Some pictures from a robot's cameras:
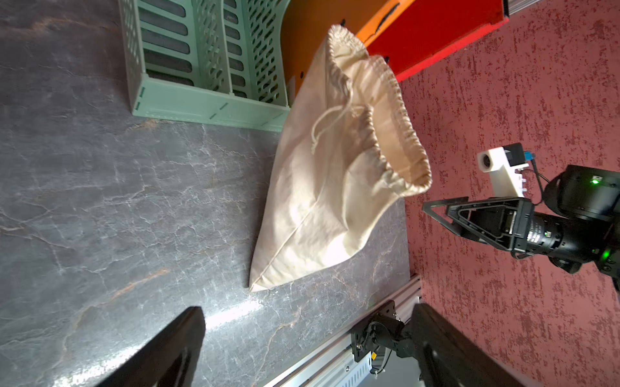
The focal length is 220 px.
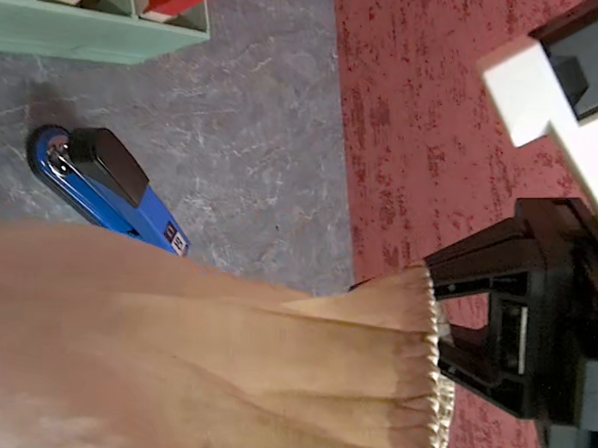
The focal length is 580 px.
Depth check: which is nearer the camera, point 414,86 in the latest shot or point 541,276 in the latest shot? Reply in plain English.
Point 541,276 in the latest shot is nearer the lens.
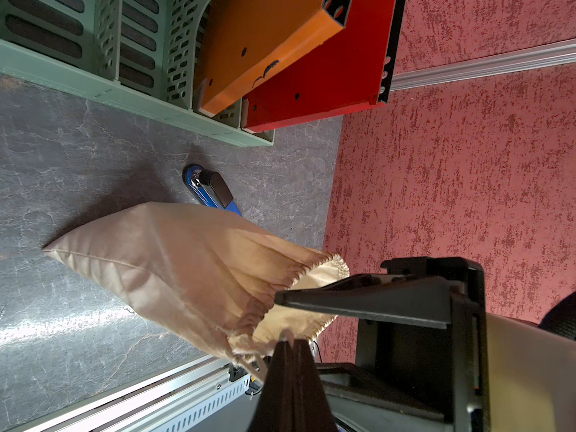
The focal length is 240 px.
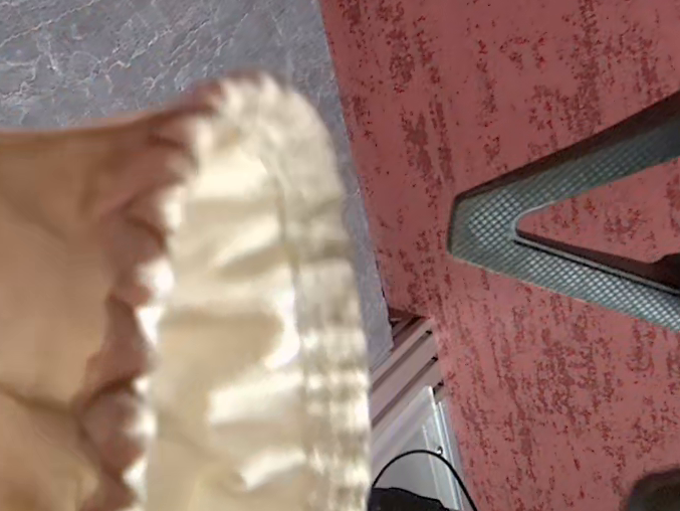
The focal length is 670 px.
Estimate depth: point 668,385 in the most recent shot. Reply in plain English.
Maybe 73.9 cm.
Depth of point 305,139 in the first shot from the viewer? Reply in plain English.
19.8 cm.
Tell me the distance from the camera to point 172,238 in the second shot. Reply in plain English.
Roughly 46.3 cm from the viewpoint.
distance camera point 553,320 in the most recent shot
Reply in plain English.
Point 553,320 in the most recent shot sits about 76.4 cm away.
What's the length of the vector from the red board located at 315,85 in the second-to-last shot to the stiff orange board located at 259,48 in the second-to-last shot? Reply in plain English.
About 9.6 cm apart.
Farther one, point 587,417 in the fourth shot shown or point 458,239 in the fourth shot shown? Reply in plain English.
Point 587,417 in the fourth shot shown is more distant.
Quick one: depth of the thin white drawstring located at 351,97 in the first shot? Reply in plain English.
Approximately 14.4 cm.
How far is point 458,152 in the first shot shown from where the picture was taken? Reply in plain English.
Around 69.0 cm.
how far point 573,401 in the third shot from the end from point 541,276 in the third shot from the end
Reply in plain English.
About 4.2 cm.
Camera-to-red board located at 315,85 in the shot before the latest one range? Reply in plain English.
Its depth is about 27.9 cm.
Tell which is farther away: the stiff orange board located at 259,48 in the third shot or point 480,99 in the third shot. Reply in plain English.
Point 480,99 in the third shot is further away.
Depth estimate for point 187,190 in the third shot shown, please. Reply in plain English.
Roughly 41.6 cm.
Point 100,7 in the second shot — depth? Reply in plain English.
Point 100,7 in the second shot sits about 38.6 cm away.
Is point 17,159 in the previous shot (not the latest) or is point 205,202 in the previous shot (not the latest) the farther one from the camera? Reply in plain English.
Point 205,202 in the previous shot (not the latest), by depth.
